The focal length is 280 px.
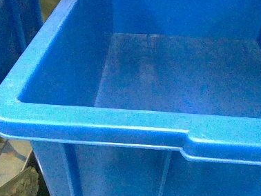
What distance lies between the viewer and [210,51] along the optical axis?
566 millimetres

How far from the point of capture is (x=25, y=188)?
0.086 metres

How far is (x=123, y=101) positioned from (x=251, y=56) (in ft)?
0.935

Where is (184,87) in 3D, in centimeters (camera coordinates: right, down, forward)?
(9.2, -1.8, 47.3)

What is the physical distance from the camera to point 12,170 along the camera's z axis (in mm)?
346

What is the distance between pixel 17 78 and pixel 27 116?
3.8 centimetres

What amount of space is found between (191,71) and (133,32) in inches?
6.80

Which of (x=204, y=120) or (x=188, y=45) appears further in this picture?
(x=188, y=45)

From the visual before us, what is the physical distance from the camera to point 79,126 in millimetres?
141

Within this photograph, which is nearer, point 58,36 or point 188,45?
point 58,36

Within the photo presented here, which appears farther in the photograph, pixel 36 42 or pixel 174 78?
pixel 174 78

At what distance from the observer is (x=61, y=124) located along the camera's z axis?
0.142m

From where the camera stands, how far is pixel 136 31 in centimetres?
61.0

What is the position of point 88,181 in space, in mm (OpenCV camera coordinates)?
(-31, 63, 202)

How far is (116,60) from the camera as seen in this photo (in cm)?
53.4

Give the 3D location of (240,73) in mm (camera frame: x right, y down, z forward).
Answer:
(199, -44, 509)

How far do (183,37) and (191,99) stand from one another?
0.209 meters

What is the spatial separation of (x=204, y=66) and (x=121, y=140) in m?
0.414

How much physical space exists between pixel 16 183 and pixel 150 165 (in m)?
0.102

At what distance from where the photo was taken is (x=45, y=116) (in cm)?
14.5

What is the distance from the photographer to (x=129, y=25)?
0.601 meters

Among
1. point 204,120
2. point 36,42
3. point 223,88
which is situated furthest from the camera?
point 223,88

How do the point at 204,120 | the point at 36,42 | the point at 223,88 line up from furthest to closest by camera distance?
the point at 223,88 → the point at 36,42 → the point at 204,120
